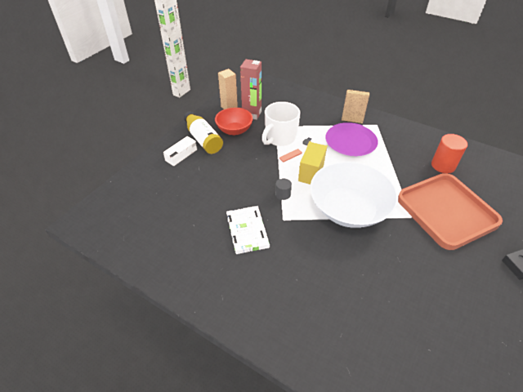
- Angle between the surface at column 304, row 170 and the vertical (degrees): 0
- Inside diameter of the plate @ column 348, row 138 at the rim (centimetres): 13.2
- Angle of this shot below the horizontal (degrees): 47
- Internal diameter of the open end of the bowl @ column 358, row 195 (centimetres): 17.6
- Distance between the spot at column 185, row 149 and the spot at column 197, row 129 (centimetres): 6.4
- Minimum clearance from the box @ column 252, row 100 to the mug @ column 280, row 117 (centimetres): 5.6
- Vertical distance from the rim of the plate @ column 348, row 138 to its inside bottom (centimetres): 0.9
